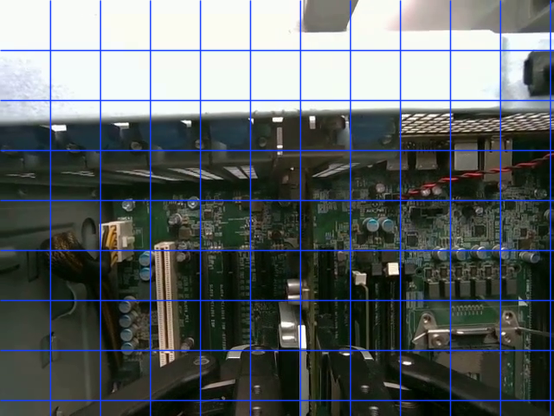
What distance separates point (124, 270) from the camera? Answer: 22.2 cm
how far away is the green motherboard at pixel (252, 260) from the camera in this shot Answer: 22.4 cm
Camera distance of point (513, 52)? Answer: 7.2 cm
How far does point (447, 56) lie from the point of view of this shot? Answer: 7.1 cm
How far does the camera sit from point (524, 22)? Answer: 23.3 cm
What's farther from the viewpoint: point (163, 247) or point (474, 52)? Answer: point (163, 247)
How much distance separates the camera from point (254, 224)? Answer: 22.3 cm
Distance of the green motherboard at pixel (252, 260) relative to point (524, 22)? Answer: 24.8 cm
